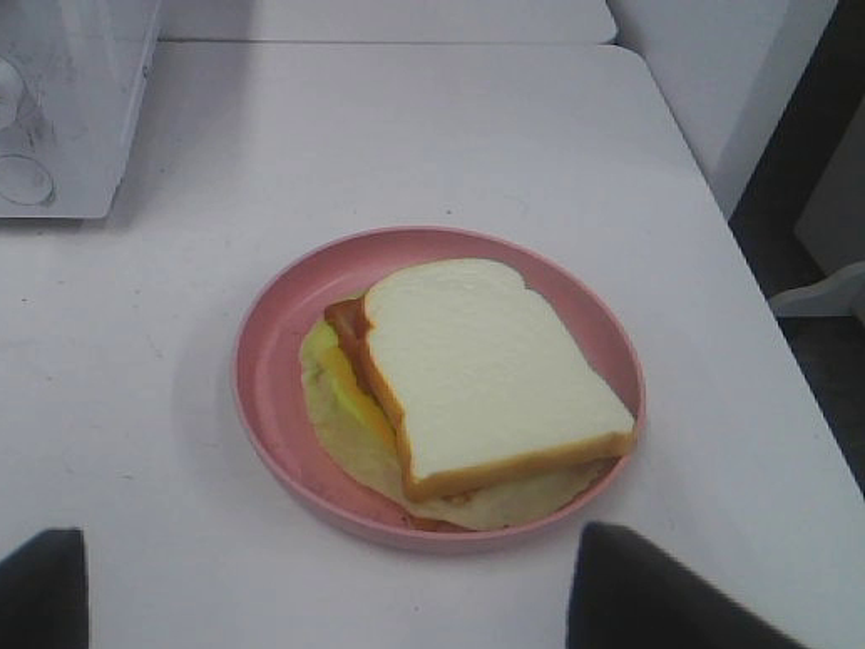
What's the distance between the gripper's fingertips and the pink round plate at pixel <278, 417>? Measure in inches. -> 12.4 inches
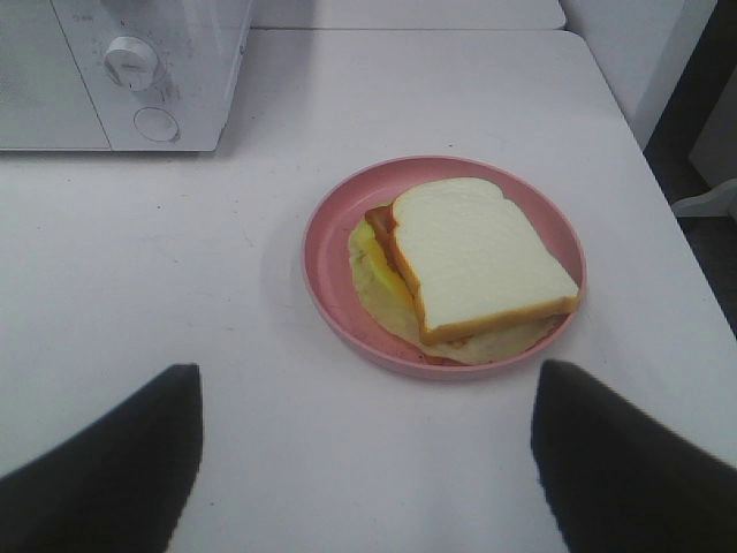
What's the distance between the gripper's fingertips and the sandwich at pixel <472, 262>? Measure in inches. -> 11.2 inches
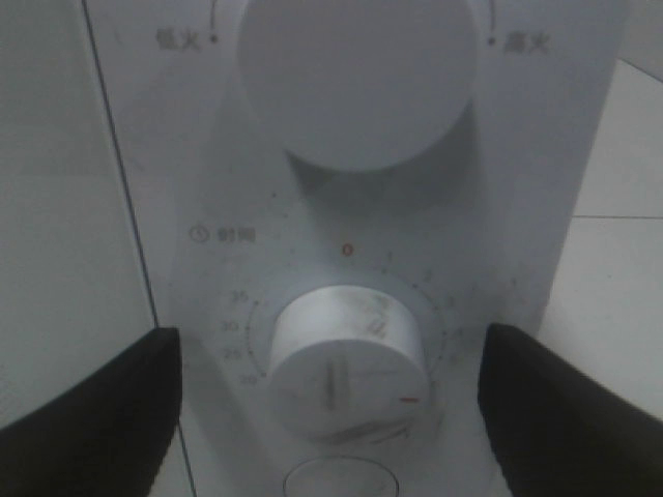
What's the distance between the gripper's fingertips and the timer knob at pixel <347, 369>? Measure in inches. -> 0.4 inches
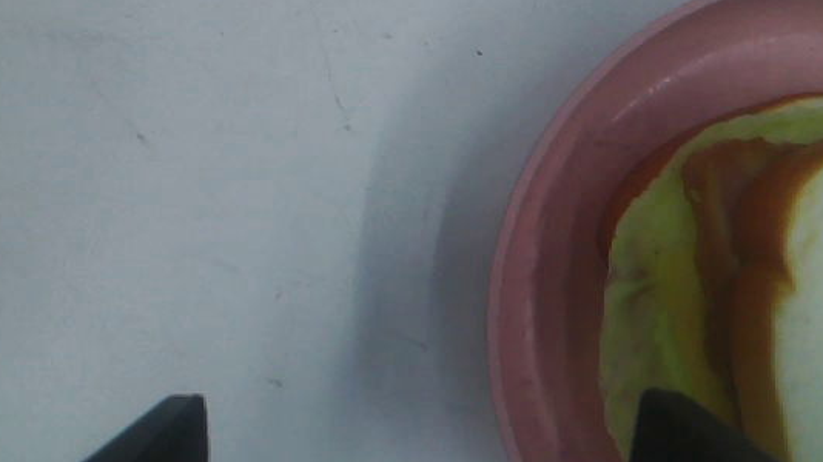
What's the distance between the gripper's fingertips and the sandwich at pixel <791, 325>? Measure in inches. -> 4.7 inches
